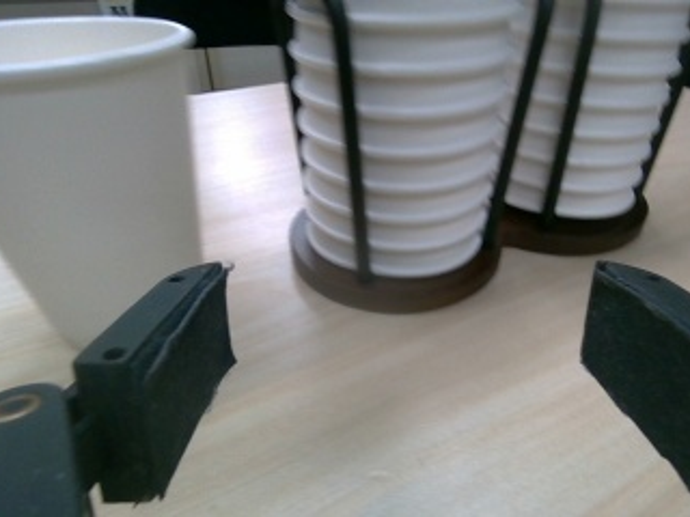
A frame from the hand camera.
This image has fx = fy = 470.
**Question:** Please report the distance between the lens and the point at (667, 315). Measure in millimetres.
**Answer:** Close to 70 millimetres.

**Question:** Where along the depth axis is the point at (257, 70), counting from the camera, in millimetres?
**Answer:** Looks like 1556 millimetres.

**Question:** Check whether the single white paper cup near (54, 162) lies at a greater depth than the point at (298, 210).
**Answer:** Nope.

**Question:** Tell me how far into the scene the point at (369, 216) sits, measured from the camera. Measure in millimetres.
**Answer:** Roughly 189 millimetres.

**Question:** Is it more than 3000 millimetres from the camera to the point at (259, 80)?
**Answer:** Nope.

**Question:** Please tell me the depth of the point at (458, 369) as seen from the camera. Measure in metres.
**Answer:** The depth is 0.18 metres.

